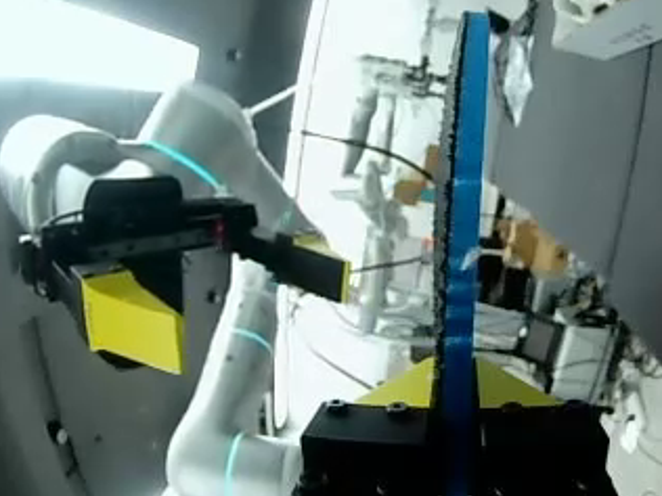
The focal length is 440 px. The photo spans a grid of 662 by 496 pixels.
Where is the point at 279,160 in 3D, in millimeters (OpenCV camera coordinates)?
(-604, -973, 4976)

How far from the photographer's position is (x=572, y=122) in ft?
2.536

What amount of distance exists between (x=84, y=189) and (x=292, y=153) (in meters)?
4.897

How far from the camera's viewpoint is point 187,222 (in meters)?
0.238

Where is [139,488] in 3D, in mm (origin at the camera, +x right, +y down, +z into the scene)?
(-2007, 2284, 3557)

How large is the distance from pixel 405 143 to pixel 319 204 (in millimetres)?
1216

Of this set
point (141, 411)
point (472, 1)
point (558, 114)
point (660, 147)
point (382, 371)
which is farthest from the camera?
point (382, 371)

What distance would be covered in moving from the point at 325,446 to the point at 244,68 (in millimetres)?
5254

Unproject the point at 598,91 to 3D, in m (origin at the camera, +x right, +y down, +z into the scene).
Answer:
(0.457, -0.276, 0.638)

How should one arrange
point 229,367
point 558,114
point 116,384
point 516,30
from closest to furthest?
point 229,367 → point 558,114 → point 516,30 → point 116,384

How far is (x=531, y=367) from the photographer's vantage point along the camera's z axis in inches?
77.61

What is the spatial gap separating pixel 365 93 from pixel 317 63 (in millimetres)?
3486

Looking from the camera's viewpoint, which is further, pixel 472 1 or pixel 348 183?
pixel 472 1

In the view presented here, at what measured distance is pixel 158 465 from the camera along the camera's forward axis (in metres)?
3.901

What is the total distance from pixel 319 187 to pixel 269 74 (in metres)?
1.419

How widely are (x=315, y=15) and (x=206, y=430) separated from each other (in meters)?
4.855

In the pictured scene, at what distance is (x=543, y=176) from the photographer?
95.9 centimetres

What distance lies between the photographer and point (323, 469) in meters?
0.079

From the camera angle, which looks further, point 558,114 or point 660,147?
point 558,114

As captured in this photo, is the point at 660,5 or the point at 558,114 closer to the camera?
the point at 660,5

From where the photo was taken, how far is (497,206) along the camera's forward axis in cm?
478.4

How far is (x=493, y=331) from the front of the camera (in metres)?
2.085

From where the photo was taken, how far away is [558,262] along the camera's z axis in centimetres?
256.5
